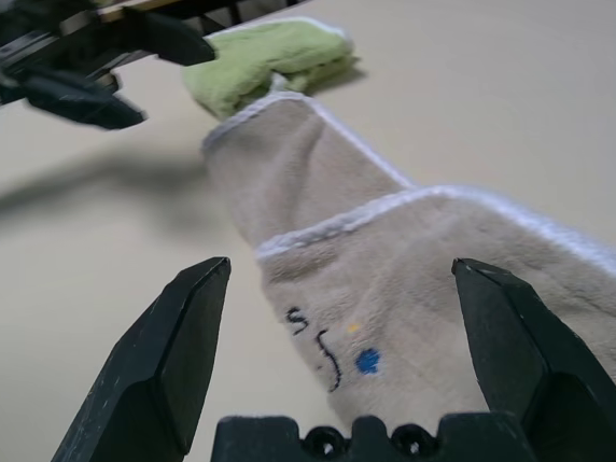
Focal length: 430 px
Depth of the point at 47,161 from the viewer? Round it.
Roughly 42cm
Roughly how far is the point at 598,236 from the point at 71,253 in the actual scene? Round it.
Roughly 34cm
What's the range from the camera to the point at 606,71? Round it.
Roughly 38cm
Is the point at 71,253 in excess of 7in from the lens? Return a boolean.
True
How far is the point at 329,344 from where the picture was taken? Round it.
Roughly 20cm
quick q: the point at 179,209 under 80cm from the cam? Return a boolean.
True
